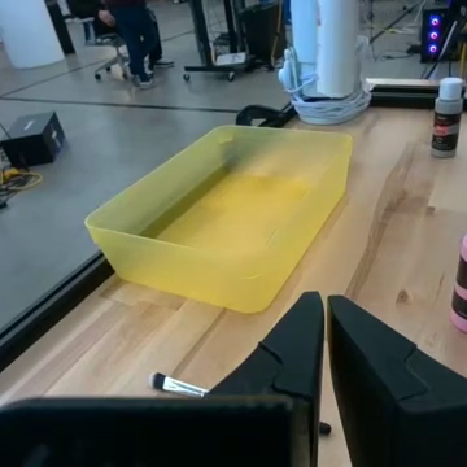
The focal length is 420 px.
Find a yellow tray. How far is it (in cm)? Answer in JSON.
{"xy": [205, 232], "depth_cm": 46.9}
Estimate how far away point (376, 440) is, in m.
0.07
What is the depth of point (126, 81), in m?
3.82
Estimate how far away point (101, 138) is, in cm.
287.1
